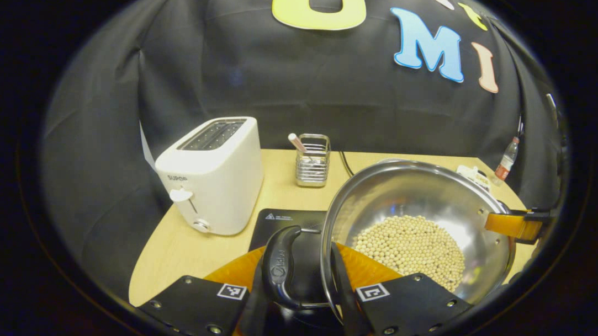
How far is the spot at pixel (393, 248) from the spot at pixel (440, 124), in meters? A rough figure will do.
Measured in 3D, the distance from the spot at pixel (393, 248) to the spot at pixel (440, 124) is 0.69 meters.

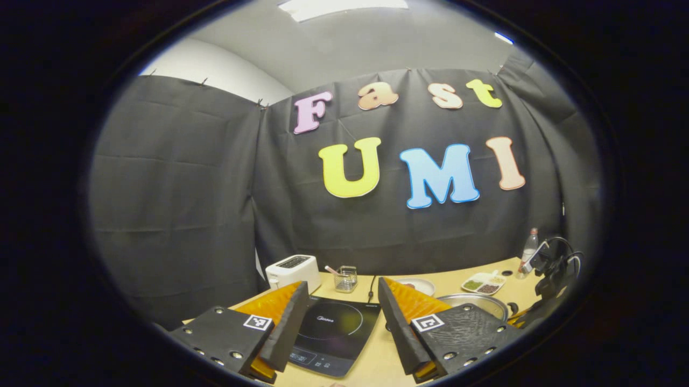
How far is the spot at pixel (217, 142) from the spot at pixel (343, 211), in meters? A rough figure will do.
Measured in 3D, the distance from the spot at pixel (217, 142) to the spot at pixel (343, 211) is 1.00 meters.

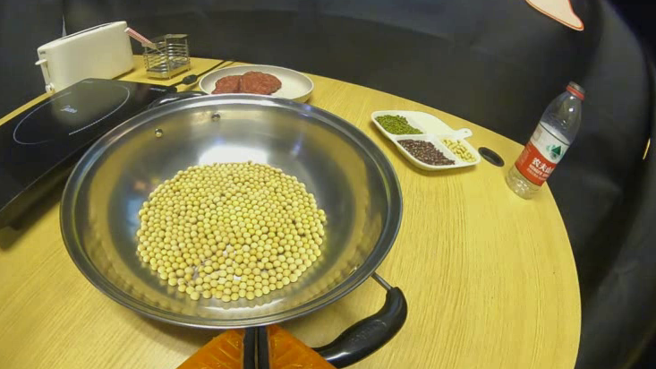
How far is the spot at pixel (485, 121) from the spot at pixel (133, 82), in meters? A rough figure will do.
Measured in 3D, the distance from the spot at pixel (485, 121) to the spot at pixel (133, 82) is 0.71 meters.

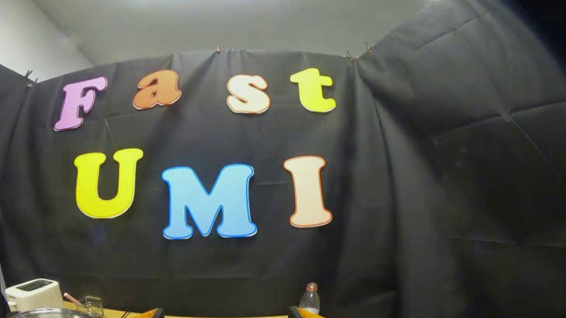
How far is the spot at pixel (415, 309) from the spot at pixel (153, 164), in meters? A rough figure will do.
Measured in 3D, the distance from the spot at pixel (415, 309) to the spot at pixel (153, 164) is 1.17 meters.

